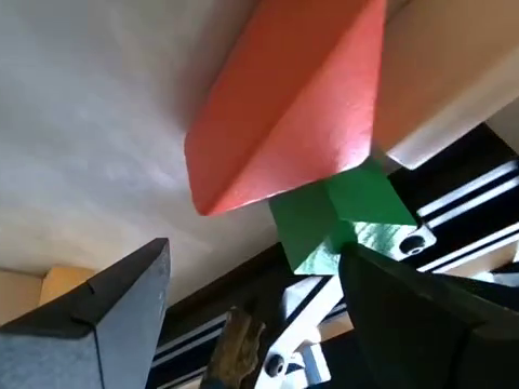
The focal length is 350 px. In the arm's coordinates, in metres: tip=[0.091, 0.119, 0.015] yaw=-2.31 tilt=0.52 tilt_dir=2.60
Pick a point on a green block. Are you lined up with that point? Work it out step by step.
Green block: at (345, 217)
Spot straight below the gripper: (244, 187)
Offset right in the picture ≈ 0.025 m
Offset up in the picture ≈ 0.012 m, ignoring height (the point only appears below the landing spot because of the viewpoint)
Picture right, in the arm's axes = (cos(yaw), sin(yaw)) = (cos(-2.31), sin(-2.31)) = (-0.674, -0.739)
Picture up, in the arm's axes = (-sin(yaw), cos(yaw)) = (0.739, -0.674)
Move = offset right · picture right + offset up · picture up = 0.025 · (-0.674, -0.739) + 0.012 · (0.739, -0.674) = (-0.008, -0.027) m
New position = tip + move = (0.091, 0.119) + (-0.008, -0.027) = (0.083, 0.092) m
Distance to move = √((-0.008)² + (-0.027)²) = 0.028 m
Lined up (within 0.02 m)? 0.028 ≥ 0.02, so no
